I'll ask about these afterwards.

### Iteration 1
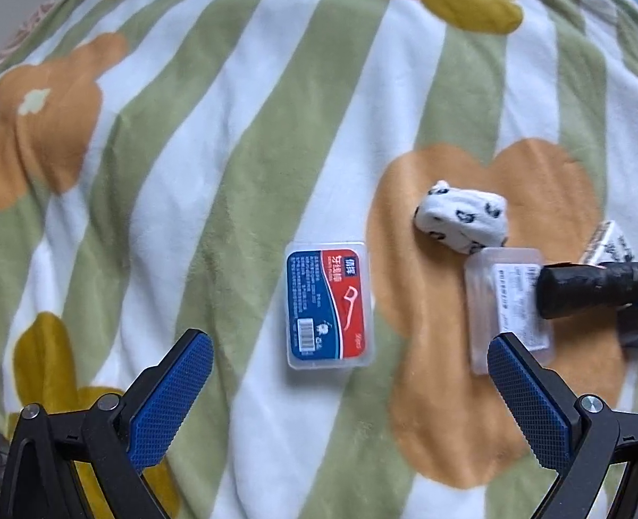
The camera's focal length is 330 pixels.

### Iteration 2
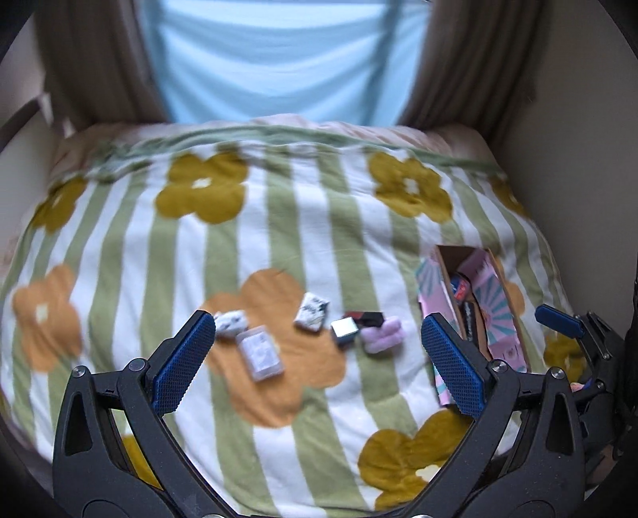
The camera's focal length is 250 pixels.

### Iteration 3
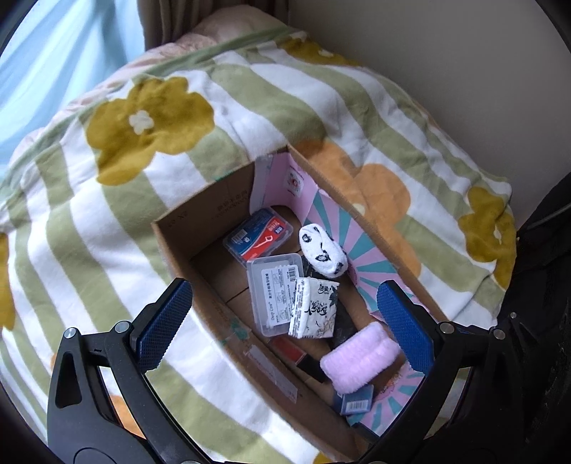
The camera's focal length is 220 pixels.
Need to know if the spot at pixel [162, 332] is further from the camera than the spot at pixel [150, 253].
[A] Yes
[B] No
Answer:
[B] No
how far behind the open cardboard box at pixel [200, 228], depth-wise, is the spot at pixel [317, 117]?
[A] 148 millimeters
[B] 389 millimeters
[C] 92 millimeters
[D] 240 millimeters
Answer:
[C] 92 millimeters
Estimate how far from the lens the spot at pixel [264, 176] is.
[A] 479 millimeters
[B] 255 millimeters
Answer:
[B] 255 millimeters
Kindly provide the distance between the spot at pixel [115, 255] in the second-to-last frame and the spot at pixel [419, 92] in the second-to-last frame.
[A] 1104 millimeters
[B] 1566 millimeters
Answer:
[A] 1104 millimeters
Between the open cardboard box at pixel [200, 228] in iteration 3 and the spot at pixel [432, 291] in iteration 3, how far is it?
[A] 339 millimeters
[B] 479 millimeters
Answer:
[A] 339 millimeters
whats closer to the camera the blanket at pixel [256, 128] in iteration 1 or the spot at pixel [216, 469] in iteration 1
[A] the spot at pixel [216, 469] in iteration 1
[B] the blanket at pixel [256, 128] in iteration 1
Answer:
[A] the spot at pixel [216, 469] in iteration 1
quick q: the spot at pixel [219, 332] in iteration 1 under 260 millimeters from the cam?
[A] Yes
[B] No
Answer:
[A] Yes
